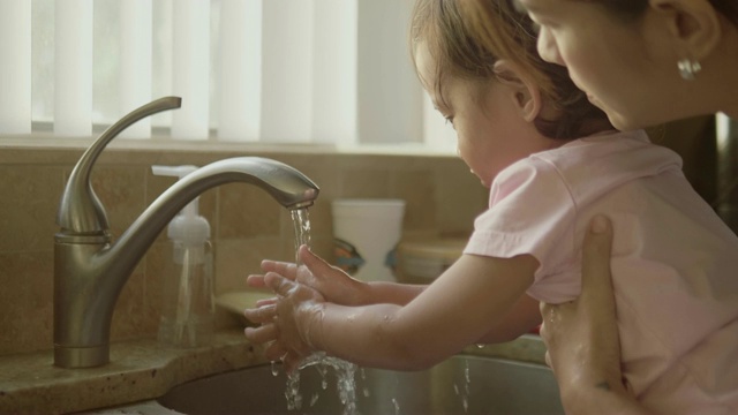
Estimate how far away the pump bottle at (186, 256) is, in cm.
155.2
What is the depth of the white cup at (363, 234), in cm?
187.7
